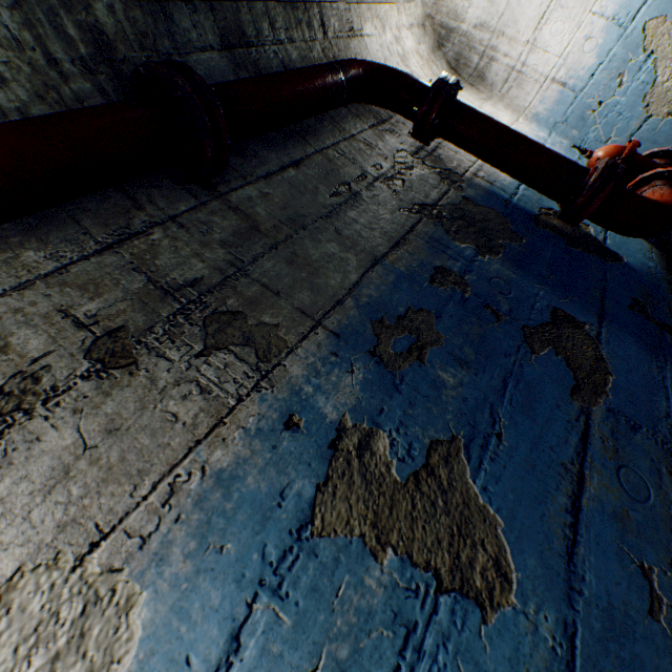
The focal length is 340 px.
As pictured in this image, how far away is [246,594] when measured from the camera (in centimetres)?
69

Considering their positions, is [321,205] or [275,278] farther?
[321,205]

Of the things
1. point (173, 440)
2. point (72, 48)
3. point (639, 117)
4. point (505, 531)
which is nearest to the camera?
point (173, 440)

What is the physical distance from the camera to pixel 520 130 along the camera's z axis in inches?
120

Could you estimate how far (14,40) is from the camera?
1.08m

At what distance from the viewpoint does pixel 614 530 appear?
3.23 ft

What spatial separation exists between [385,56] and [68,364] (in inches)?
125

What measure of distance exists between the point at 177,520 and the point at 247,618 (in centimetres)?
24

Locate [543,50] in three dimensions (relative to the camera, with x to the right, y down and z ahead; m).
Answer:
(1.95, -2.68, 3.16)

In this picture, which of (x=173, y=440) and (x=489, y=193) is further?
(x=489, y=193)

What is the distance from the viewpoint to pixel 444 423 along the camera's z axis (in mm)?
1047

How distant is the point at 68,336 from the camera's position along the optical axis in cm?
90

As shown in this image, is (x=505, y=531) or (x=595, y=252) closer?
(x=505, y=531)

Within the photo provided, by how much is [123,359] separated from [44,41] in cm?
116

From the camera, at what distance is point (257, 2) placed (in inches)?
69.7

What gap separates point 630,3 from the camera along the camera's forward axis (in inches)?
108

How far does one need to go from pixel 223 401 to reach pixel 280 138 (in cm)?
146

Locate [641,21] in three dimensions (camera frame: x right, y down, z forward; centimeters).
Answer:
(251, -259, 276)

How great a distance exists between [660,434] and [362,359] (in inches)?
46.5

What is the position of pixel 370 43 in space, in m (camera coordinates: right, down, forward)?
(0.26, -2.23, 2.57)

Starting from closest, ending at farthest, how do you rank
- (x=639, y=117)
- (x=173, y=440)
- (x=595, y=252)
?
(x=173, y=440)
(x=595, y=252)
(x=639, y=117)

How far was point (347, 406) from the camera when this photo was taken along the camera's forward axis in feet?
3.26

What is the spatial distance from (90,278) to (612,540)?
5.61 feet
